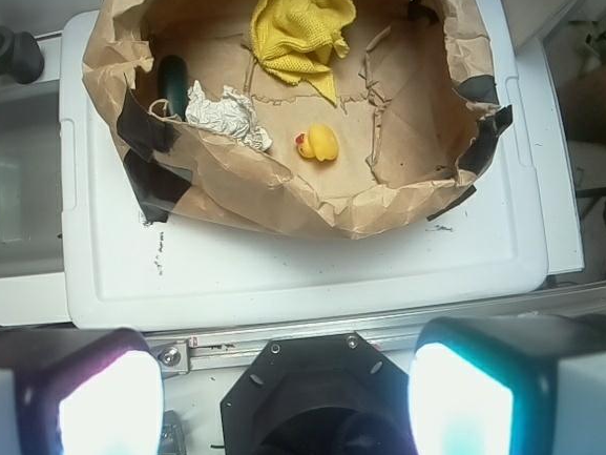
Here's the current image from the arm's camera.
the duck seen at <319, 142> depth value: 27.3 cm.
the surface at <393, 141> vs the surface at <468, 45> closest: The surface at <468, 45>.
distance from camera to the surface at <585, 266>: 30.8 cm.
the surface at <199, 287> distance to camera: 27.6 cm.
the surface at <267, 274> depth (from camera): 28.0 cm.
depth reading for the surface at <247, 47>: 29.2 cm.
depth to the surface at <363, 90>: 30.0 cm.
